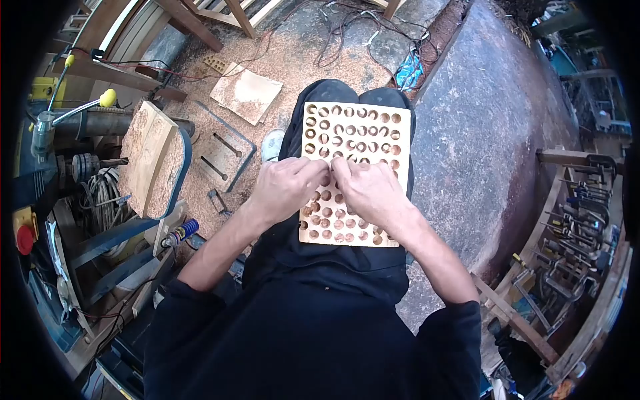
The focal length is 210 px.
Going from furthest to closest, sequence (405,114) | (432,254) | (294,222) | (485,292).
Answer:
1. (485,292)
2. (294,222)
3. (405,114)
4. (432,254)

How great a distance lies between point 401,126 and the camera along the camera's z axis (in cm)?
30.2

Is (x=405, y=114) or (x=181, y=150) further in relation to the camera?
(x=181, y=150)

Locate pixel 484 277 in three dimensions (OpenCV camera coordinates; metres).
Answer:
(0.919, 0.484, 0.871)

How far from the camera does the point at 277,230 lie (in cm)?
35.0

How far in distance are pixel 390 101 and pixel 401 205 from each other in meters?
0.185

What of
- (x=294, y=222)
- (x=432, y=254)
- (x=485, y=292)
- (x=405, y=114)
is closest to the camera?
(x=432, y=254)

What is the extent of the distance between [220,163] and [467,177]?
106.1 cm

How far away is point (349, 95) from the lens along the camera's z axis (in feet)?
1.116

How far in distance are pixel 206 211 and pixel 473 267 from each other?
1.356 metres

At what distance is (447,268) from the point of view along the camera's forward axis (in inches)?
10.41

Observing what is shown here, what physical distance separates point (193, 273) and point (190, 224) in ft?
2.131

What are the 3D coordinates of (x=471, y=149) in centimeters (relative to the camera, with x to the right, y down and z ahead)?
(65.4, -20.6, 75.2)

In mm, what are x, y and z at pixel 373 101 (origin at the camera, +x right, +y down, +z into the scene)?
(81, -165, 328)

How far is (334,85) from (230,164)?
56.9 centimetres

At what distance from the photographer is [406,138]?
0.999 feet

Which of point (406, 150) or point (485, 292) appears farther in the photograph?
point (485, 292)

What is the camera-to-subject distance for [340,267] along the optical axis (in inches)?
13.88

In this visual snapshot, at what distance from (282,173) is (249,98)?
0.609 m

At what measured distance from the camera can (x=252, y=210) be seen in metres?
0.275

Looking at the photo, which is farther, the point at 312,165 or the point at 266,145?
the point at 266,145

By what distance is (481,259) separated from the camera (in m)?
0.830

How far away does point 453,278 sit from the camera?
0.263 meters
